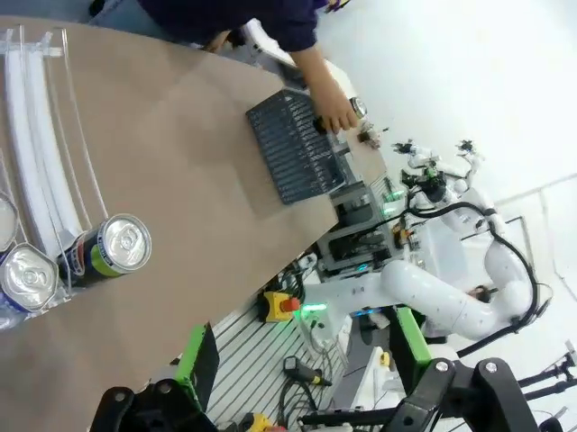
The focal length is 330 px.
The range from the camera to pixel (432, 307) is 31.6 inches.
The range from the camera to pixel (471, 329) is 29.3 inches.
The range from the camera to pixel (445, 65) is 138.3 inches.
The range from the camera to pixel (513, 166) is 133.1 inches.
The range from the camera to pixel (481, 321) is 28.8 inches.
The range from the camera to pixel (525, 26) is 113.9 inches.
